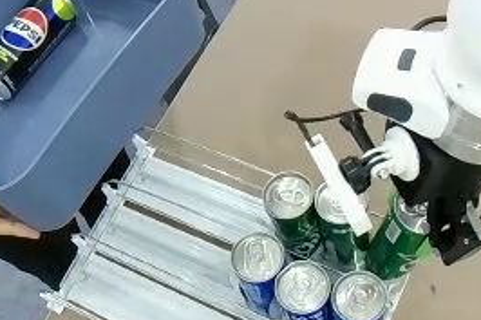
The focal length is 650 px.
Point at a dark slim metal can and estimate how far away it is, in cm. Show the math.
Pixel: (360, 291)
Edges: (333, 311), (383, 319)
Size in pixels = sqrt((383 - 333)^2 + (319 - 311)^2) = 51 px
Actual size: about 4.6 cm
Depth = focal length * actual size / size in pixels = 650 * 4.6 / 51 = 58.6 cm
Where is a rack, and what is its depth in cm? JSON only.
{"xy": [150, 277], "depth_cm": 76.5}
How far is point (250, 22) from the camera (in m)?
0.893
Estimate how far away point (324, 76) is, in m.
0.846
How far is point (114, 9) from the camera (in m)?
0.657
